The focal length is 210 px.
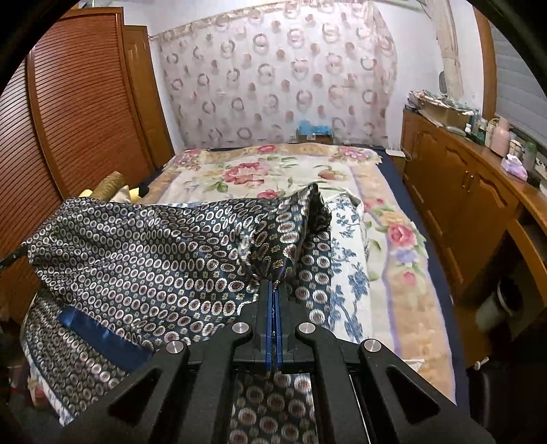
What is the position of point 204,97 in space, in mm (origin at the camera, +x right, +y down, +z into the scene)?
(-695, -1292, 1698)

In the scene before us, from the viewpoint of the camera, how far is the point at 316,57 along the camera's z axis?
131.1 cm

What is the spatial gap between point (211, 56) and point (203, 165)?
1206 mm

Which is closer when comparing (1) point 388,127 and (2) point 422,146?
(2) point 422,146

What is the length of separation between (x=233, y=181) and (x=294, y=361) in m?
1.02

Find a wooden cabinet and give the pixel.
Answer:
(464,205)

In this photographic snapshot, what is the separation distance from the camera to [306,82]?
1.48 m

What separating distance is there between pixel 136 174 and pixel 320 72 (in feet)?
5.26

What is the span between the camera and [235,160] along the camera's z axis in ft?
4.02

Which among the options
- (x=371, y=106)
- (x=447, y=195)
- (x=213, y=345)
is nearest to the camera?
(x=213, y=345)

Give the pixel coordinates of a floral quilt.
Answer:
[375, 239]

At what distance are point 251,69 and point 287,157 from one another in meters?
1.09

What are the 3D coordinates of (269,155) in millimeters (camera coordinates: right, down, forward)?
(-37, -446, 1217)

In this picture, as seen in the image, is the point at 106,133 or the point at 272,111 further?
the point at 272,111

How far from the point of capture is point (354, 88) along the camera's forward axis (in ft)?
4.63

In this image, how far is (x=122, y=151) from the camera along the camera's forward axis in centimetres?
95.4

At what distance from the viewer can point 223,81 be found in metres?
1.57

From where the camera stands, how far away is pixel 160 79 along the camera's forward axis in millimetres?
1563

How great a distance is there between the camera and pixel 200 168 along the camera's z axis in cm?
121.1
